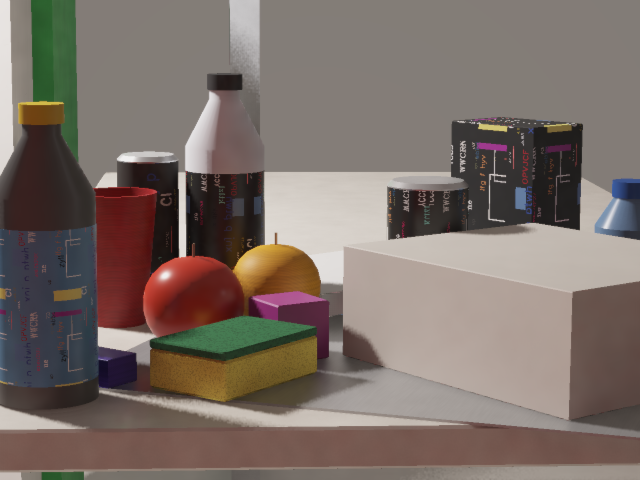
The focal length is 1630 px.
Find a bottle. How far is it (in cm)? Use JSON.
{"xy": [224, 177], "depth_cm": 136.7}
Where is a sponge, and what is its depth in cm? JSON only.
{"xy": [233, 357], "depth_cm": 109.8}
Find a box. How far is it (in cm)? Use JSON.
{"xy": [502, 314], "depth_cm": 109.4}
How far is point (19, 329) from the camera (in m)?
1.071
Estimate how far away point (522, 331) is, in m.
1.081
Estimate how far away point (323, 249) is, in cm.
174.4
